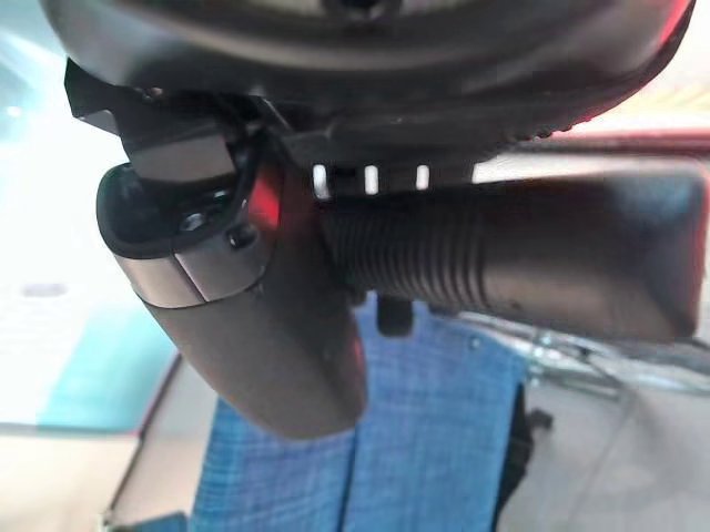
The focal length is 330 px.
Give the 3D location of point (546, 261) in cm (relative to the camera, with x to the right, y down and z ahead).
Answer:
(3.1, -0.2, 5.3)

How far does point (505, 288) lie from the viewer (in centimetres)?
5.8

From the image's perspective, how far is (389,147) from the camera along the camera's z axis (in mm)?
65

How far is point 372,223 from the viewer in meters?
0.070

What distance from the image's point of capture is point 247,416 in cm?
7.6

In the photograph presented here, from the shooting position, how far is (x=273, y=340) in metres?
0.062

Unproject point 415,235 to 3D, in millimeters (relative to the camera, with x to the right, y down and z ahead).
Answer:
(12, -8, 65)

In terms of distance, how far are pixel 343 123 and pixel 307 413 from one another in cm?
6.1

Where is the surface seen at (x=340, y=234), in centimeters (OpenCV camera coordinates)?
(-0.3, -0.9, 7.3)

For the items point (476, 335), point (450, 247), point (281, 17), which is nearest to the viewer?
point (281, 17)

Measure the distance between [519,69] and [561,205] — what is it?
0.071 feet

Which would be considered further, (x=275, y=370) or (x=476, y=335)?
(x=476, y=335)

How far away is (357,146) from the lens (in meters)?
0.065

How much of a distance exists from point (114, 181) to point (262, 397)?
0.162 ft

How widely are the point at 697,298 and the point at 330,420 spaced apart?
71 millimetres

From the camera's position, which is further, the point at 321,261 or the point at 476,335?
the point at 476,335

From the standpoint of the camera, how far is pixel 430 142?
0.061 meters

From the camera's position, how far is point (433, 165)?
0.079m

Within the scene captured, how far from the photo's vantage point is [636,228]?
0.154 feet

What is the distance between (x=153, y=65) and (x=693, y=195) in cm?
7.3

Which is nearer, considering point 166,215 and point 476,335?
point 166,215

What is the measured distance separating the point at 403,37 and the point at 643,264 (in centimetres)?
4.4

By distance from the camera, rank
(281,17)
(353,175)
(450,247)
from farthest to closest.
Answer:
(353,175) → (450,247) → (281,17)
